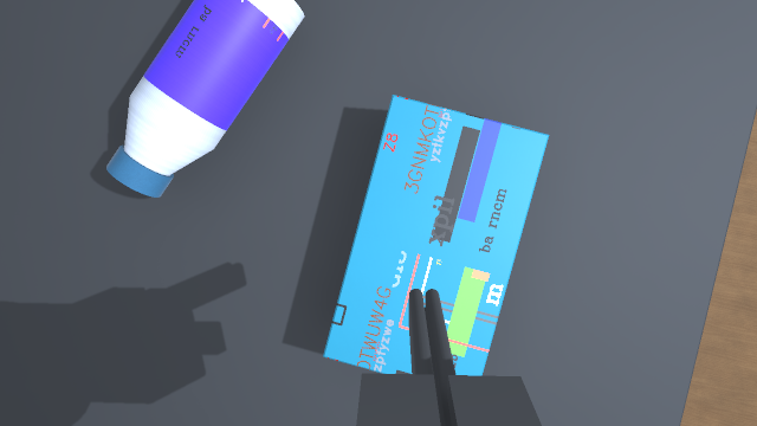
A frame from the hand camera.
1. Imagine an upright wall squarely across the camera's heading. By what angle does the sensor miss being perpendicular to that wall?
3 deg
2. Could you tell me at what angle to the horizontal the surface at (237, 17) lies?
19 deg
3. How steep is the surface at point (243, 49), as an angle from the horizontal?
44 deg
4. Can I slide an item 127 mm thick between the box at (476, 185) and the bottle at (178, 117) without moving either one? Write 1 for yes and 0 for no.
0
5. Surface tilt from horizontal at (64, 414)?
0 deg
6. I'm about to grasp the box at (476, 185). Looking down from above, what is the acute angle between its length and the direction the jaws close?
76 deg
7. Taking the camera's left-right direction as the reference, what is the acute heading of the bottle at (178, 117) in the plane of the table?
55 deg
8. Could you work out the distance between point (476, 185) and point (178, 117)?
148 mm
